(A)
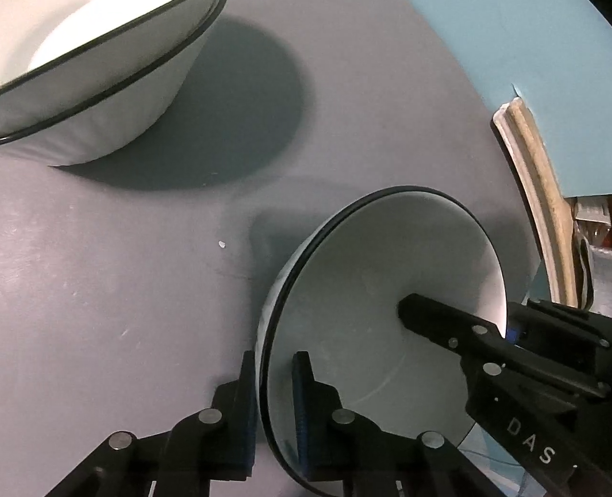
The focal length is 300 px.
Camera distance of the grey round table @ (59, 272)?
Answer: 0.090 m
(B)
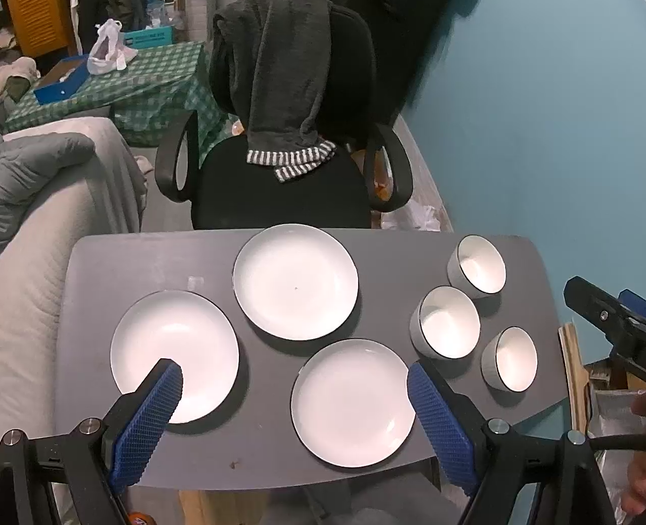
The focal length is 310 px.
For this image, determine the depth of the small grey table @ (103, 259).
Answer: 0.378 m
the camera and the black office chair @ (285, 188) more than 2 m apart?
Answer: No
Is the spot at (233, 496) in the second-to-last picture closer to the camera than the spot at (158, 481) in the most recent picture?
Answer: Yes
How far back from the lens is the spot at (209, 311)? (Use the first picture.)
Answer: 0.115 m
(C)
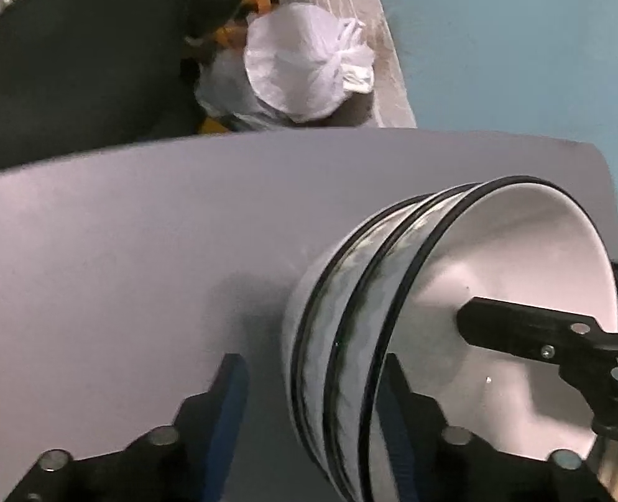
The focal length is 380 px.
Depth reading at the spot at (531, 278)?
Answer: 0.116 m
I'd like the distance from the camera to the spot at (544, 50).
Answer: 0.280 m
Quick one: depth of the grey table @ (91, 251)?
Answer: 0.124 m
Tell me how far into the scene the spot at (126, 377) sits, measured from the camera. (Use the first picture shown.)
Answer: 0.098 m
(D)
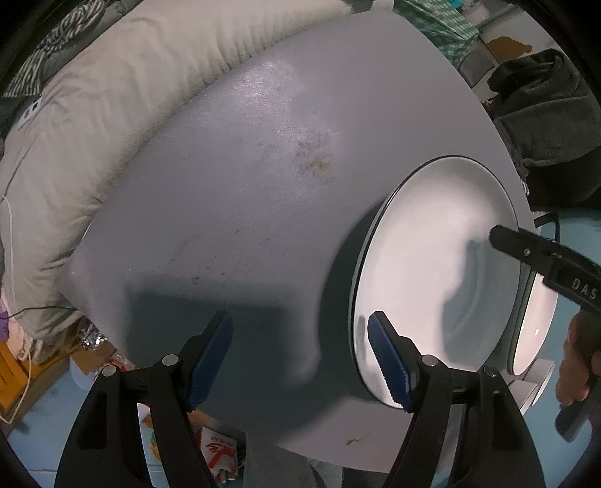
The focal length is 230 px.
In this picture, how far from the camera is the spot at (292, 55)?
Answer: 0.105 m
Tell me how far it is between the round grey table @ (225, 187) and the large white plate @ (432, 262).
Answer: 0.135 m
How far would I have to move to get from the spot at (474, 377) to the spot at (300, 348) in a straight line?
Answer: 0.097 m
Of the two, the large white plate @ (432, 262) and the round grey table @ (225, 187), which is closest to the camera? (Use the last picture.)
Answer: The round grey table
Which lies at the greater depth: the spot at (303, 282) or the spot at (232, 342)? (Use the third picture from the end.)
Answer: The spot at (303, 282)
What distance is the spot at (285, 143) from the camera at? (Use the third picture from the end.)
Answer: 0.808 m
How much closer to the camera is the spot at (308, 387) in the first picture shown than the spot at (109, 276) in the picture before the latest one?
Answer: 0.047 m
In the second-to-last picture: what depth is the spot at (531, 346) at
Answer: 0.099 m
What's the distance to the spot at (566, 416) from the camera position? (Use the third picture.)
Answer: 0.106 m
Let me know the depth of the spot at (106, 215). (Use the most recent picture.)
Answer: 0.097 m
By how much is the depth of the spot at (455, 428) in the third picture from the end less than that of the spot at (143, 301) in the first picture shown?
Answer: 0.031 m
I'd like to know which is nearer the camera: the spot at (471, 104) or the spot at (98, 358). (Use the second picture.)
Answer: The spot at (98, 358)
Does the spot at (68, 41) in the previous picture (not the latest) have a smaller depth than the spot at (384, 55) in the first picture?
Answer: No
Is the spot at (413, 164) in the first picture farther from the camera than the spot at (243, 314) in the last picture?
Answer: Yes
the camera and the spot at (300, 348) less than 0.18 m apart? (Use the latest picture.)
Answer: Yes
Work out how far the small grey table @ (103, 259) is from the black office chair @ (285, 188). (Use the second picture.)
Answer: 0.488 m
